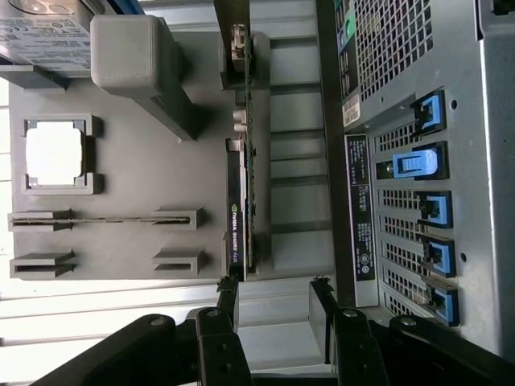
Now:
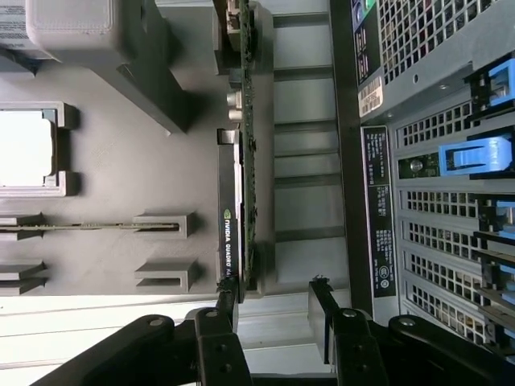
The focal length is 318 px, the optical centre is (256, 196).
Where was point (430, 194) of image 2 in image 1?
[398, 192]
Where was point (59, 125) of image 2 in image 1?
[87, 133]
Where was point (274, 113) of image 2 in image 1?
[271, 123]
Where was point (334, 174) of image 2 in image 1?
[322, 175]
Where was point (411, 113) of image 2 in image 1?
[384, 125]
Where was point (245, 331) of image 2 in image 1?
[245, 311]
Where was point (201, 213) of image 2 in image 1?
[208, 209]
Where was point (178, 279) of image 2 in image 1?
[189, 264]
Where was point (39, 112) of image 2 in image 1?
[71, 122]
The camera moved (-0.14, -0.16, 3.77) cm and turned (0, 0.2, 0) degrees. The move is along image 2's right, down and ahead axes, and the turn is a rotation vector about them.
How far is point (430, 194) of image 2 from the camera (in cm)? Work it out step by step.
Same point in image 1: (398, 192)
Lens distortion: small
Without the rotation = (398, 192) rotated by (0, -0.2, 0) degrees = (397, 192)
Shift in x = 397 - 430 = -33 px
Pixels from centre = 397 - 256 = 141 px
Depth = (focal length × move right - pixels from centre × move ahead) / shift = (318 × (-0.14) - 141 × 3.77) / (-33) = (-44.52 - 531.57) / (-33) = -576.09 / (-33) = 17.5 cm
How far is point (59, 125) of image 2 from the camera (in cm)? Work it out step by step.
Same point in image 1: (87, 133)
Lens distortion: small
Without the rotation = (87, 133) rotated by (0, -0.2, 0) degrees = (86, 133)
Shift in x = 86 - 59 = 27 px
Pixels from centre = 86 - 256 = -170 px
Depth = (focal length × move right - pixels from centre × move ahead) / shift = (318 × (-0.14) - (-170) × 3.77) / 27 = (-44.52 - (-640.9)) / 27 = 596.38 / 27 = 22.1 cm
